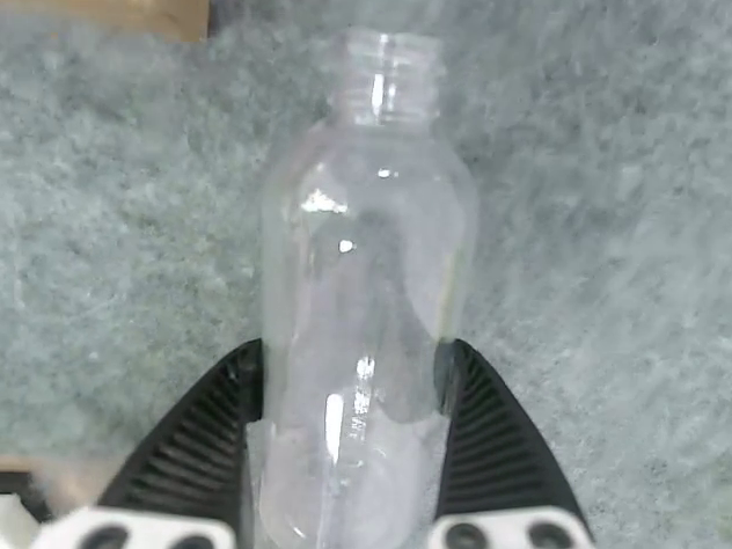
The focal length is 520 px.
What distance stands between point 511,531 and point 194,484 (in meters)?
0.051

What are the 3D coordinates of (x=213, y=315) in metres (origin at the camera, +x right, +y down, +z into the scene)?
(-0.052, 0.014, 0.180)

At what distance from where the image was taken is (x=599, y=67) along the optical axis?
0.540 ft

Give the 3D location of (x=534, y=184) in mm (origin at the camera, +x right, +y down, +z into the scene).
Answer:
(57, -30, 174)

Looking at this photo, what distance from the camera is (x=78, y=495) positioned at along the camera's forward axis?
0.651 feet

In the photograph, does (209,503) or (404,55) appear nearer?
(209,503)

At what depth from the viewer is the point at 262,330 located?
0.183 meters

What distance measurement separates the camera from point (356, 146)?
0.150 meters

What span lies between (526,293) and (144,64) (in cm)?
14.4

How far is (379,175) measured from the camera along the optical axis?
0.492 feet

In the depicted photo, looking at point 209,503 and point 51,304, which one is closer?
point 209,503

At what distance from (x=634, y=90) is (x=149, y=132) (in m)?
0.153

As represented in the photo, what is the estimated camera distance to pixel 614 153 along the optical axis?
0.568 feet

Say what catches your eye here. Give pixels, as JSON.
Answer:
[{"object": "open bottle", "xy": [366, 262]}]

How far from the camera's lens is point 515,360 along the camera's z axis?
0.637 ft

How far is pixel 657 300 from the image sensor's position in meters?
0.191

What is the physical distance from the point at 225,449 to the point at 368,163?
8.7 cm
